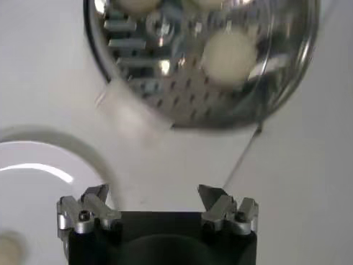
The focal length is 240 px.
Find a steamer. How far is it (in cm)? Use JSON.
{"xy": [199, 101], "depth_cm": 34.7}
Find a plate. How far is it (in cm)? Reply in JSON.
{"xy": [18, 187], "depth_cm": 41.1}
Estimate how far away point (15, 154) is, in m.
0.397
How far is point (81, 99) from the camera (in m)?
0.440
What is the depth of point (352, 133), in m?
0.651
